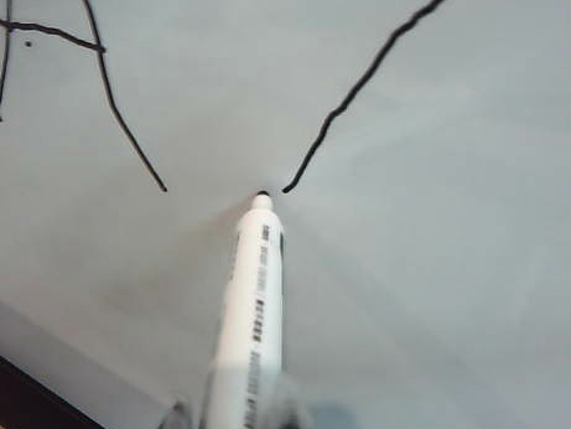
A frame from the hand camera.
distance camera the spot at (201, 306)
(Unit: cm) Approximately 25.0 cm
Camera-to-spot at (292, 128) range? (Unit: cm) Approximately 17.0 cm
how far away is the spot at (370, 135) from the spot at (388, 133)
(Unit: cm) Approximately 0.5 cm
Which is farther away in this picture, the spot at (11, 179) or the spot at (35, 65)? The spot at (11, 179)
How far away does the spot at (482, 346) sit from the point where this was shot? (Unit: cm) Approximately 17.5 cm
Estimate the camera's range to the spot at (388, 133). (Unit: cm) Approximately 15.3 cm
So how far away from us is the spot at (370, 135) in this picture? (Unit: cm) Approximately 15.7 cm
